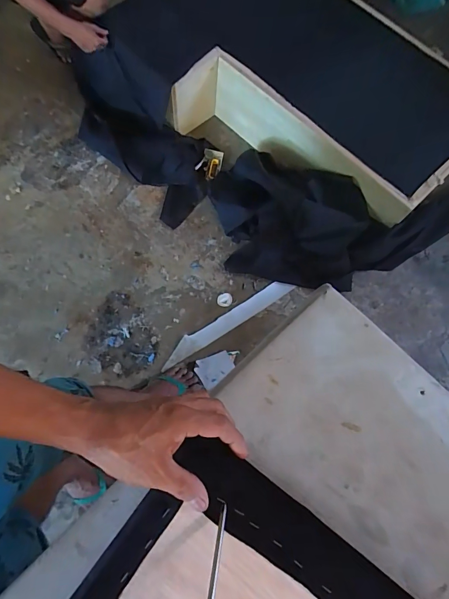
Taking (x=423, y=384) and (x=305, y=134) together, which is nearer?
(x=423, y=384)

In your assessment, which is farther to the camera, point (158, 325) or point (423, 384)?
point (158, 325)

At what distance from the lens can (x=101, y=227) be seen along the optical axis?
4.475ft

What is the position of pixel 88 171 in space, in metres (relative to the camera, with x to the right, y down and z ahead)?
(-0.571, -0.536, 1.463)

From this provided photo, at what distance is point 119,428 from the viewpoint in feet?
0.979

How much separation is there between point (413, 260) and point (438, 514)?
4.031 feet

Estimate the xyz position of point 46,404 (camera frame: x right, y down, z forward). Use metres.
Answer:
(-0.149, 0.088, 0.293)

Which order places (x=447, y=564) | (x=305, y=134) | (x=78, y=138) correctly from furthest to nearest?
(x=78, y=138)
(x=305, y=134)
(x=447, y=564)

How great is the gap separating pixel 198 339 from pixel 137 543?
950mm

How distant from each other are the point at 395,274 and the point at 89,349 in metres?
1.203

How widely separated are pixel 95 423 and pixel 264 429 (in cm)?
19.1

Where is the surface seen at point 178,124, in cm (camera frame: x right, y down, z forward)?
(-20.5, -78.7, 156.9)

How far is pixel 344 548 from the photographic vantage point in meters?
0.324

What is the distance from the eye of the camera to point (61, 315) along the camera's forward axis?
1270 mm

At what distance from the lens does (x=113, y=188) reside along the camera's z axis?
1.451 meters

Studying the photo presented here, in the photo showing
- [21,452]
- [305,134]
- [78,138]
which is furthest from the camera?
[78,138]

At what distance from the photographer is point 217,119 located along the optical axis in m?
1.596

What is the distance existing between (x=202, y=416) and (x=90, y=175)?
1.409 meters

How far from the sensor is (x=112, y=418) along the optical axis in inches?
11.91

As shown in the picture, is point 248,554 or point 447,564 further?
point 447,564

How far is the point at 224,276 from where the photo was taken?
52.51 inches

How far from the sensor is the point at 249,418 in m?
0.401

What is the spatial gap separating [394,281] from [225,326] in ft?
2.293
